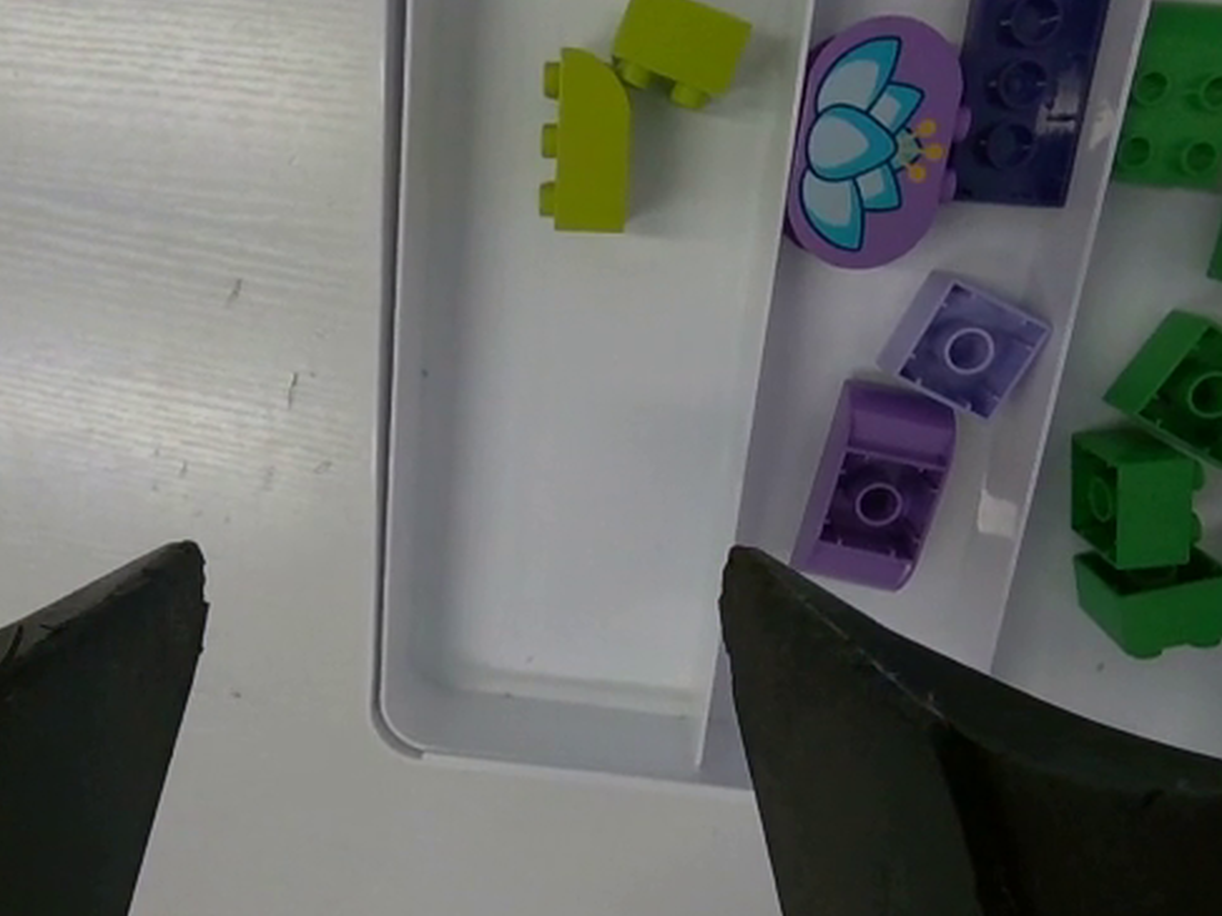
Operator: Quick one: tapping the yellow-green lego seen at (x=588, y=141) to move it nearer the green brick seen at (x=1203, y=387). right or left side, as seen in the image?
Robot: left
Operator: To crop the green brick seen at (x=1203, y=387) out of the photo while keeping the yellow-green lego seen at (x=588, y=141), which edge should you trim from: bottom or top?
Robot: bottom
Operator: If this photo were printed on thin paper and viewed from the printed side, on which side would the green brick seen at (x=1203, y=387) be: left or right?
Robot: right
